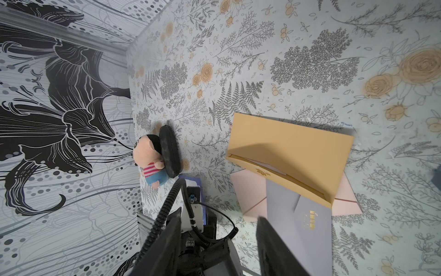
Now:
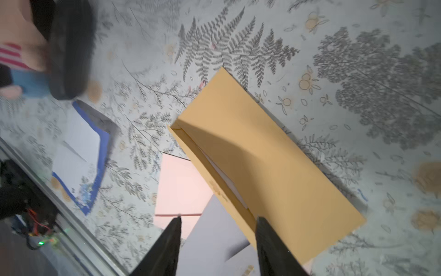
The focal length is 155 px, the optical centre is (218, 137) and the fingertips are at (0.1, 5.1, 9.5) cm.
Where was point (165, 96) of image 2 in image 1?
[217, 144]
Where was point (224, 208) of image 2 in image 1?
[275, 182]
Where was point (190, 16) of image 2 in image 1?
[210, 101]
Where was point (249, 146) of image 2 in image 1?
[267, 140]
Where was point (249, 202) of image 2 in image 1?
[285, 170]
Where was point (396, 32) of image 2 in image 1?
[299, 42]
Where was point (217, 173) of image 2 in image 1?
[260, 165]
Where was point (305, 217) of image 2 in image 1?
[319, 158]
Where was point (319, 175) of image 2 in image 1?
[311, 130]
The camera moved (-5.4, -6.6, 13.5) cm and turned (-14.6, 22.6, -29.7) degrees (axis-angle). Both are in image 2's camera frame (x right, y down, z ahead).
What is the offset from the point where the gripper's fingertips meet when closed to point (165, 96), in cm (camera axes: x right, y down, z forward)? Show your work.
Same point in image 1: (217, 144)
Lens distortion: small, but non-square pixels can throw off triangulation
Estimated depth ≈ 22.8 cm
Right of the camera ≈ -7.8 cm
Down from the camera ≈ -5.7 cm
From the fingertips = (right, down, depth) - fingertips = (-7.8, -5.7, 22.8) - (0.1, 5.1, 9.5) = (-7.9, -10.8, 13.3) cm
Would the fingertips close on that exact spot? no
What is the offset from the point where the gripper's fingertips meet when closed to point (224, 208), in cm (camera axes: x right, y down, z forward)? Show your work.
Same point in image 1: (275, 182)
Lens distortion: small
Corrected for the turn = (275, 182) rotated by (14.6, -22.6, 29.7) degrees = (195, 147)
Disparity in y = 147 - 208 = -61 px
Pixels from centre = 147 - 137 = 10 px
Depth = (focal length * move down - pixels from centre * move ahead) / disparity = (155 * (-6.6) - 10 * 13.5) / (-61) = (-1023 - 135) / (-61) = -1158 / (-61) = 19.0 cm
Right of the camera ≈ 0.8 cm
Down from the camera ≈ 8.1 cm
From the fingertips = (right, down, depth) - fingertips = (0.8, 8.1, 19.0) - (0.1, 5.1, 9.5) = (0.7, 3.0, 9.5) cm
Would the fingertips close on that exact spot? no
